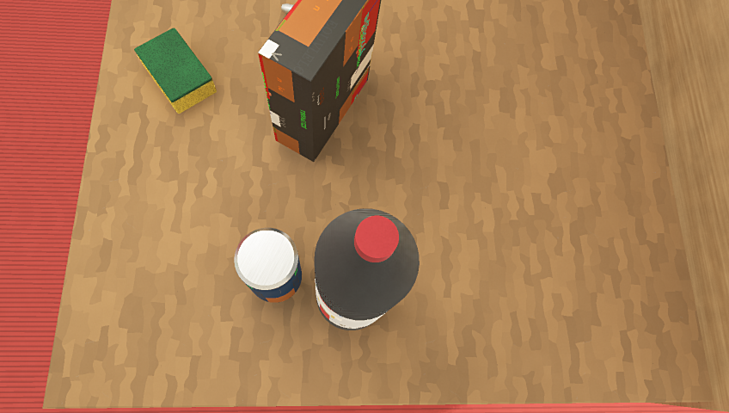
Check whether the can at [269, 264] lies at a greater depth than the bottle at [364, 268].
yes
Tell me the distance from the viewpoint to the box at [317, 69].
roughly 500 millimetres
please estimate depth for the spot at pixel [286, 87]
roughly 536 millimetres
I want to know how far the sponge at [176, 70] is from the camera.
roughly 676 millimetres
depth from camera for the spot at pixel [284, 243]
roughly 535 millimetres
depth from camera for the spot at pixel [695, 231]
roughly 683 millimetres
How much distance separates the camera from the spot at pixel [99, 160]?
roughly 671 millimetres
